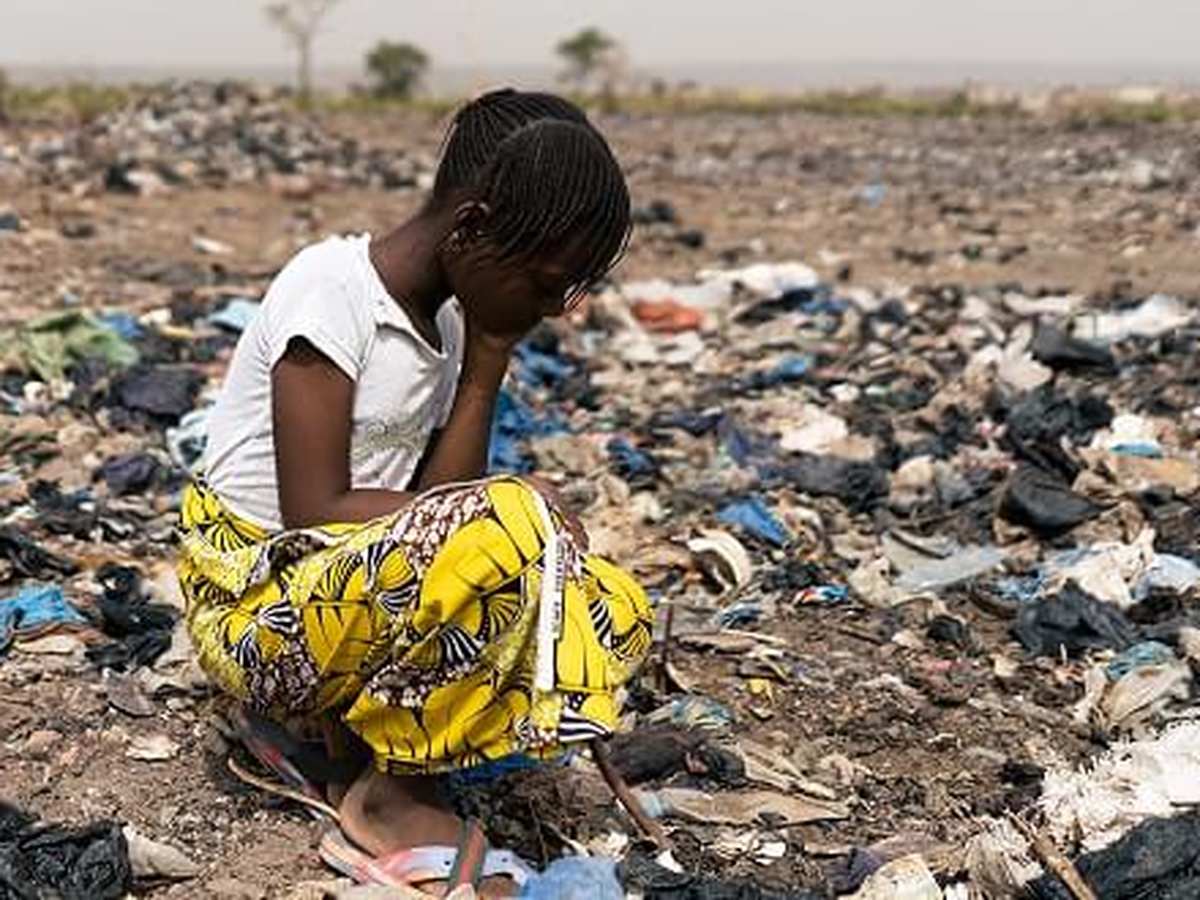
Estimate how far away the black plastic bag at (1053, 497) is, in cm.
389.3
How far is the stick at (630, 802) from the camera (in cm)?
216.4
